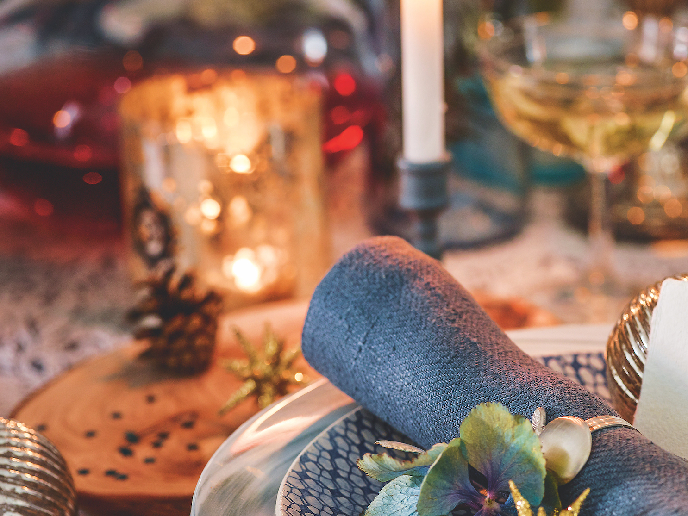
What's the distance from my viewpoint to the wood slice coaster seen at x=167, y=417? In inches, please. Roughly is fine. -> 31
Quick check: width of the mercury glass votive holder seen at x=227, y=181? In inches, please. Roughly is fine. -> 4
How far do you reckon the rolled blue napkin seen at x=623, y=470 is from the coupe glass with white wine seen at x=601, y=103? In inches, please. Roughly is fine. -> 13
